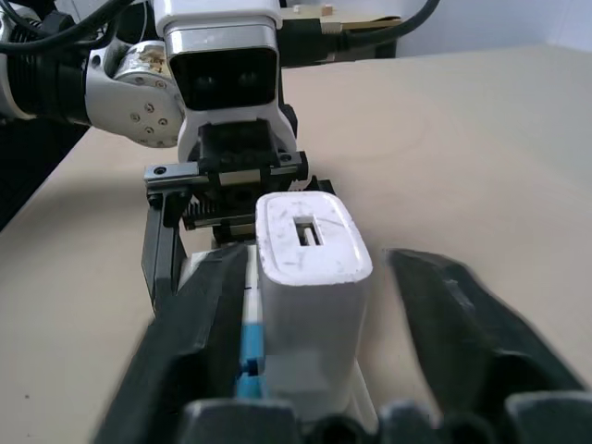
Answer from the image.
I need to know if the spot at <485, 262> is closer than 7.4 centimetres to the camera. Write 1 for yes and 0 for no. 0
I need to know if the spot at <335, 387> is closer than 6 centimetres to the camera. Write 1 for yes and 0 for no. 0
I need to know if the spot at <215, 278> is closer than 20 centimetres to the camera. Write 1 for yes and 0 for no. 1
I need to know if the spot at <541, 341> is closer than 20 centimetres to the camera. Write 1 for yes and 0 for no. 1
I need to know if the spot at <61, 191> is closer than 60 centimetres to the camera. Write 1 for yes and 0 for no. 1
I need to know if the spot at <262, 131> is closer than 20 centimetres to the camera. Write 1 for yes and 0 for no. 1
